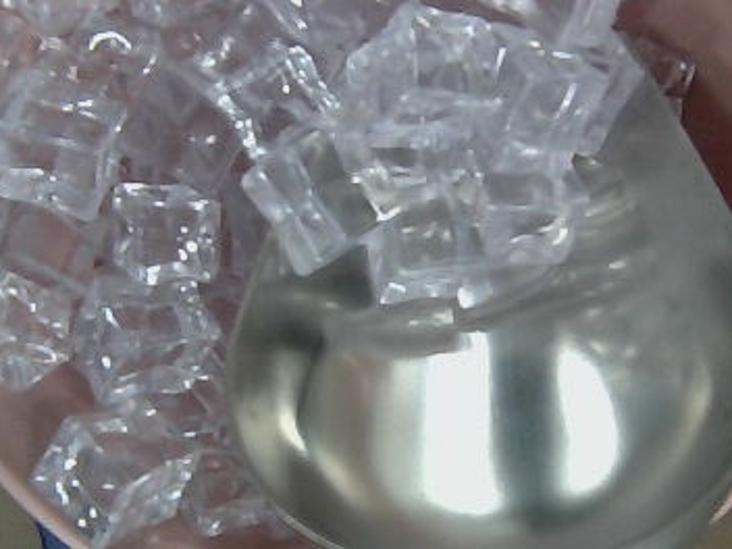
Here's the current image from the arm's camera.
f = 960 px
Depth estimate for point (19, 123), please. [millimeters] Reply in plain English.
The range from the camera to point (19, 123) is 234 millimeters.

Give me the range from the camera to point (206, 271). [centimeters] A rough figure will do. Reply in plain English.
From where the picture was taken, point (206, 271) is about 22 centimeters away.

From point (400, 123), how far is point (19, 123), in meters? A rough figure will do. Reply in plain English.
The distance of point (400, 123) from point (19, 123) is about 0.11 meters.

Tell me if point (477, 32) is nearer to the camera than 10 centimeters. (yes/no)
no

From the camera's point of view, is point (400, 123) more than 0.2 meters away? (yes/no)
no

